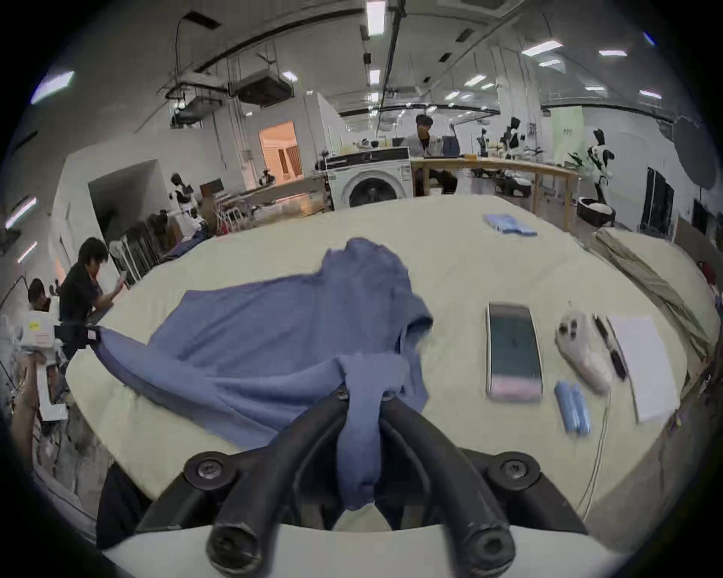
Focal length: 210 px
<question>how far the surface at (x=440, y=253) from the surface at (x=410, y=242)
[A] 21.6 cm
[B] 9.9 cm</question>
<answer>[B] 9.9 cm</answer>
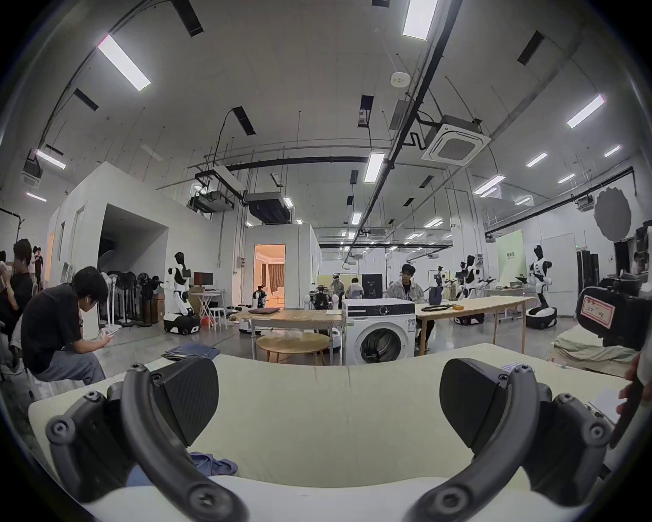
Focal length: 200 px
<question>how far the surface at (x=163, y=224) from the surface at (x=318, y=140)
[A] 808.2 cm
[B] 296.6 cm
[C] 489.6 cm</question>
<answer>[C] 489.6 cm</answer>
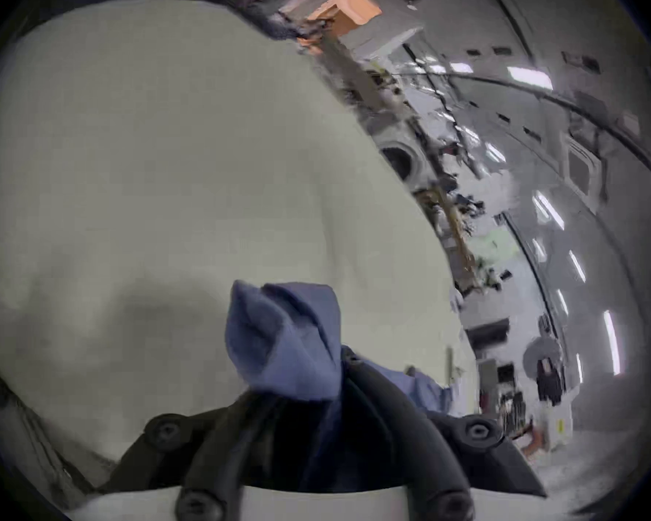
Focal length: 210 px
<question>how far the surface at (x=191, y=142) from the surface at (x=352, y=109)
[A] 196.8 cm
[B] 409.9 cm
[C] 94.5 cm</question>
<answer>[A] 196.8 cm</answer>
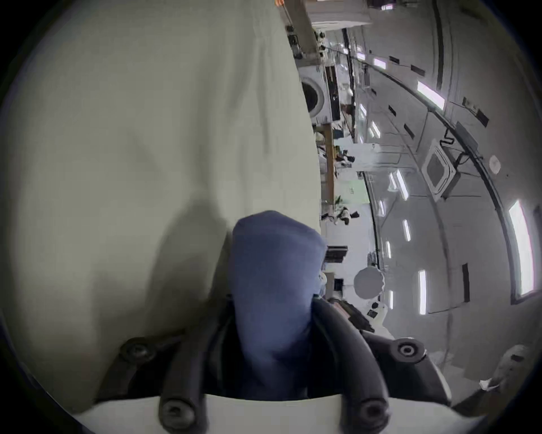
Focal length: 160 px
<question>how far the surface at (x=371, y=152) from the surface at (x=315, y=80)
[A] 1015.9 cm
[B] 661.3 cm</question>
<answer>[B] 661.3 cm</answer>
